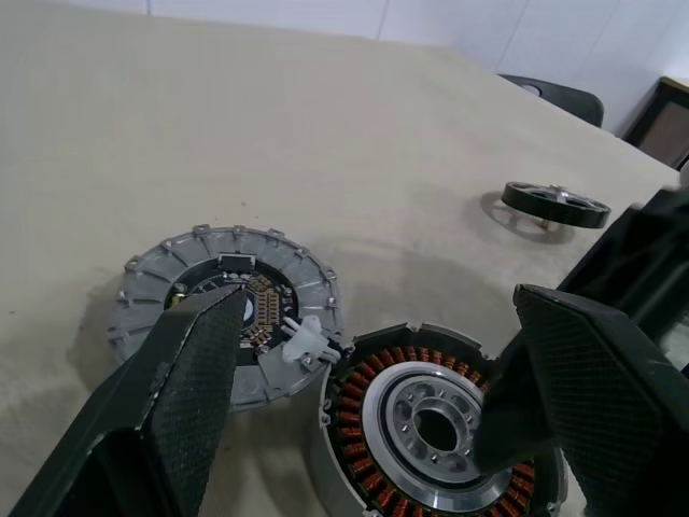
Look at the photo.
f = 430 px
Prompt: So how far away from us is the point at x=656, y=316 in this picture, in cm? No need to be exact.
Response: Maybe 10 centimeters.

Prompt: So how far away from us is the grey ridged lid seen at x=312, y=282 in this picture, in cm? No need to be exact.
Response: Maybe 14 centimeters.

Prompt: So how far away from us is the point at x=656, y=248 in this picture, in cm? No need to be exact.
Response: Maybe 10 centimeters.

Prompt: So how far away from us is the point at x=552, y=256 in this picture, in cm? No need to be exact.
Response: Maybe 26 centimeters.

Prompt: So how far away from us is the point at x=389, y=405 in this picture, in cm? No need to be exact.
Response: Maybe 12 centimeters.

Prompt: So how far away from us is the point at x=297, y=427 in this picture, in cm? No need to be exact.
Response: Maybe 13 centimeters.

